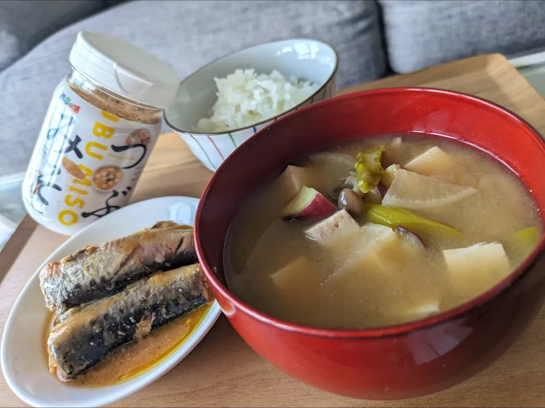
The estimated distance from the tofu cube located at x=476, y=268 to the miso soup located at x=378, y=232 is 1.6 inches.
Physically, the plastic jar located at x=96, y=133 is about 4.2 inches in length.
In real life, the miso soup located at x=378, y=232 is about 4.9 inches long.
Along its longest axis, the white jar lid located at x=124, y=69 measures 2.3 inches.
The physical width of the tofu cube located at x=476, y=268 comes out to 0.9 inches.
